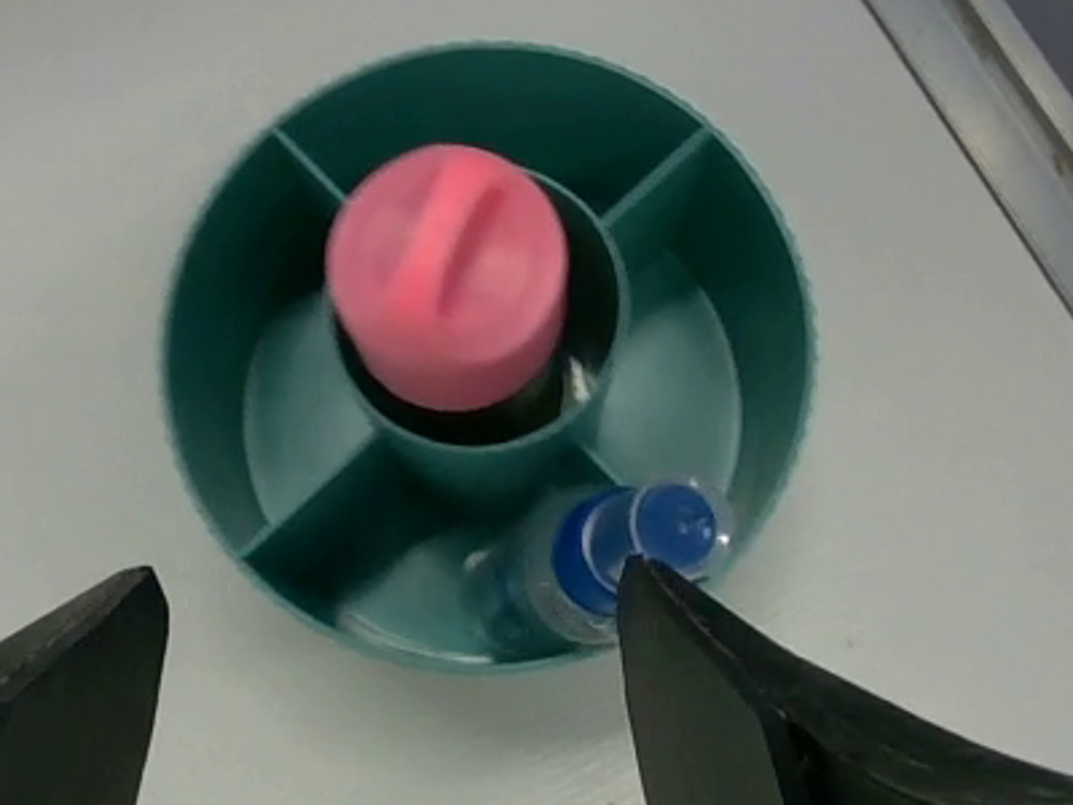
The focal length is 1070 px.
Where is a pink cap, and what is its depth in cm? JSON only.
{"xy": [449, 261], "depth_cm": 17.7}
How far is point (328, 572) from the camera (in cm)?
29.9
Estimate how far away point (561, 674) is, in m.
0.314
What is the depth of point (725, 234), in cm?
26.7
